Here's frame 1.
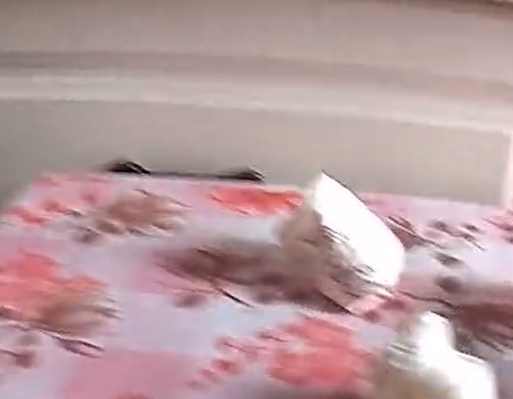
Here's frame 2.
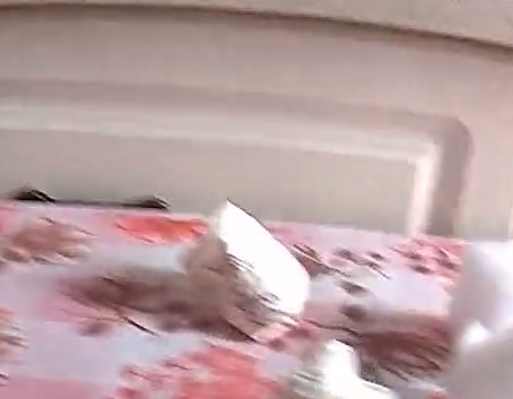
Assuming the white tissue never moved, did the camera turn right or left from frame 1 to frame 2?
right
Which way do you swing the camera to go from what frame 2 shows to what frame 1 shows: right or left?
left
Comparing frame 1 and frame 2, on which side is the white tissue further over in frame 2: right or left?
left
